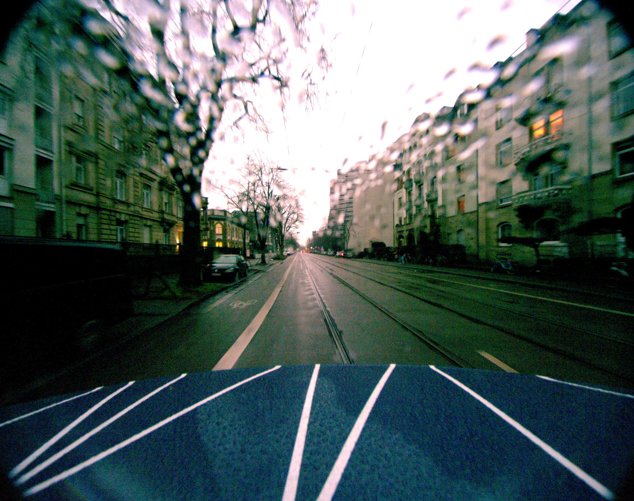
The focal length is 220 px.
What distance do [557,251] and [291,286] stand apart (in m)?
15.6

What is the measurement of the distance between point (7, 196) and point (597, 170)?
32234 millimetres

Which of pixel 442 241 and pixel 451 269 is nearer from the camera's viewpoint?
pixel 451 269

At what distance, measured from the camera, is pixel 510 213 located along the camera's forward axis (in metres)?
18.8

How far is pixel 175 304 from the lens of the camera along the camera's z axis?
22.7 feet

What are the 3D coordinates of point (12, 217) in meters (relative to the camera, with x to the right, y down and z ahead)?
(-15.28, -1.77, 11.12)

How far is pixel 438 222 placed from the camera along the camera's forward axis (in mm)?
27131

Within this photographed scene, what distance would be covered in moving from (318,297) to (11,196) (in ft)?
53.5

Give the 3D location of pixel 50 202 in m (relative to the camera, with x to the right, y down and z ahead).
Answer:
(-15.46, -2.90, 12.83)

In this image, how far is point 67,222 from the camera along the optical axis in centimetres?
1375

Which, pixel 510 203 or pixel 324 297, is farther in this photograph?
pixel 510 203

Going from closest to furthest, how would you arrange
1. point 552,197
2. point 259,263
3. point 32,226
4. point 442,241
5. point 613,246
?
point 613,246 → point 32,226 → point 552,197 → point 442,241 → point 259,263

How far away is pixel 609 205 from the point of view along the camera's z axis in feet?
42.0

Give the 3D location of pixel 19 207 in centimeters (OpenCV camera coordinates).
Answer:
(-1525, -231, 1137)

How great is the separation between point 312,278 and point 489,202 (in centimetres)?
1900

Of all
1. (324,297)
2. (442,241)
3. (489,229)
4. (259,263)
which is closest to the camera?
(324,297)

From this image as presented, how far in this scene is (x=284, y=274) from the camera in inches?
617

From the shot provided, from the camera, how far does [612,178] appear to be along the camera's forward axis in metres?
12.7

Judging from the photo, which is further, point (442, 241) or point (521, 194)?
point (442, 241)

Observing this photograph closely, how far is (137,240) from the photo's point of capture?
764 inches

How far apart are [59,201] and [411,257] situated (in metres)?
27.6

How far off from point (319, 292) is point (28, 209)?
16.1m

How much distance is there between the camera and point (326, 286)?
34.1 ft
